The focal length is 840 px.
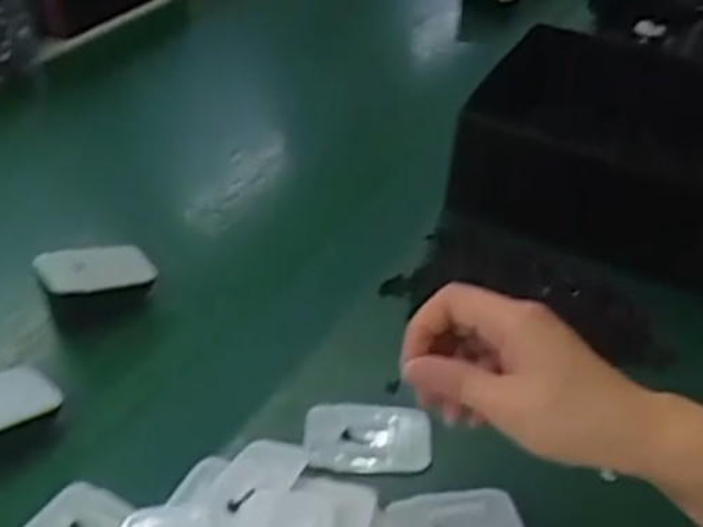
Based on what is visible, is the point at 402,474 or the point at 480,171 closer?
the point at 402,474

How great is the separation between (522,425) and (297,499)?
4.73 inches

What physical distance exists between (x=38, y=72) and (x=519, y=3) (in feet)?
1.589

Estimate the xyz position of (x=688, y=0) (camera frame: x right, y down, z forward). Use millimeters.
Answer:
(323, -252, 805)

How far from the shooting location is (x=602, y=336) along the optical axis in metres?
0.554

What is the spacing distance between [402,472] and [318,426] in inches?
2.12

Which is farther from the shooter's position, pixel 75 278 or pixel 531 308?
pixel 75 278

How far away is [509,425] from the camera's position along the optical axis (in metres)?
0.383

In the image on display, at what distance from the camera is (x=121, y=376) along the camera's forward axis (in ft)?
1.830

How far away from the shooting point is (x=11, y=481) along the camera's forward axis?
459mm

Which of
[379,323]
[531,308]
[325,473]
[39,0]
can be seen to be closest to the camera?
[531,308]

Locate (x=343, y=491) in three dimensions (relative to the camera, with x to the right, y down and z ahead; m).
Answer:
(-0.004, 0.117, 0.434)

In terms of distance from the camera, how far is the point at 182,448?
0.579 meters

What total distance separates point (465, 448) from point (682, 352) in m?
0.186

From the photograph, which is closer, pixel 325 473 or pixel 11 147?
pixel 325 473

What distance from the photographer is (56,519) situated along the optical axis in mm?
422

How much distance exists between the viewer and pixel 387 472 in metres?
0.461

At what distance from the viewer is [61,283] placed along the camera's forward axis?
515 mm

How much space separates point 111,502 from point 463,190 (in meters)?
0.316

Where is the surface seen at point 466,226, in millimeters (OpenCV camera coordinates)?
(85, -27, 622)

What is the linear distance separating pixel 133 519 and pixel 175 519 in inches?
0.90

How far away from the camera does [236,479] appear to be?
436 millimetres

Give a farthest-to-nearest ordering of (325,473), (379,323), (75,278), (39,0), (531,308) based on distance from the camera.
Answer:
1. (39,0)
2. (379,323)
3. (75,278)
4. (325,473)
5. (531,308)
